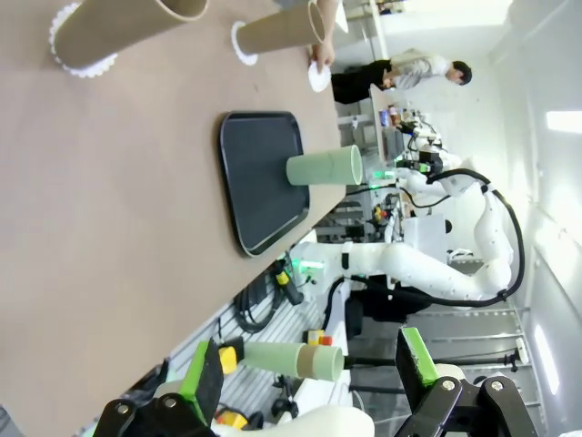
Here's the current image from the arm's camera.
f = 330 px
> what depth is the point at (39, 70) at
9.5 inches
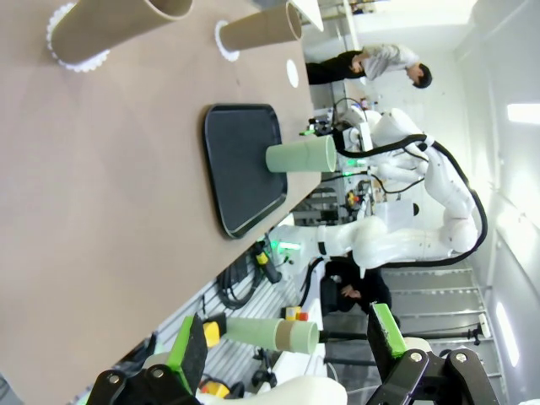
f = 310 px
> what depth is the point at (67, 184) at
11.5 inches
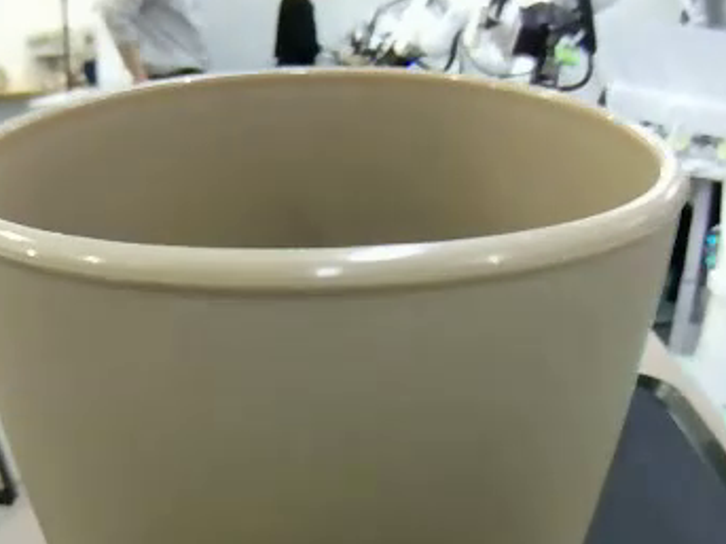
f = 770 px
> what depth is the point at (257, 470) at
2.3 inches
